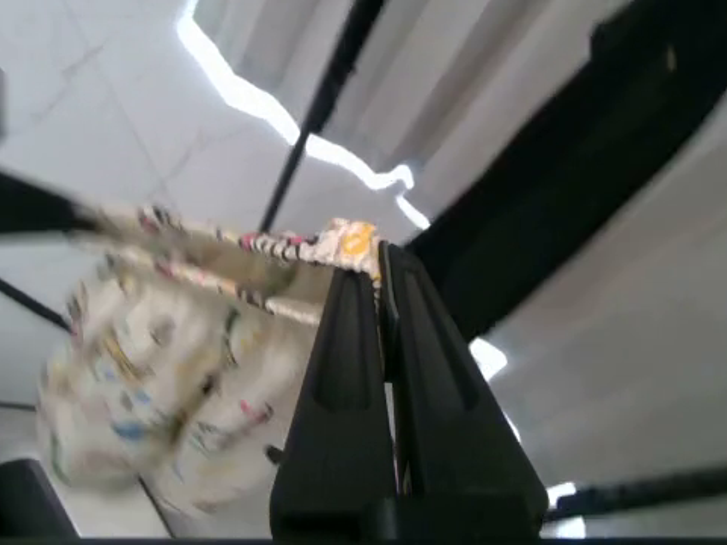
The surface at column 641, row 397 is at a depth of three feet.
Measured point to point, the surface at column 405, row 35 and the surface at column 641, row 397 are three feet apart.
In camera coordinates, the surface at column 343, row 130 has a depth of five feet.
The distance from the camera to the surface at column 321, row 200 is four feet.
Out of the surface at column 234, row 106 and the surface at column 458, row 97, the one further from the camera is the surface at column 234, row 106.
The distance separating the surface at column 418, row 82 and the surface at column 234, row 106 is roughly two feet.
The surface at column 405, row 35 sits four feet from the camera.
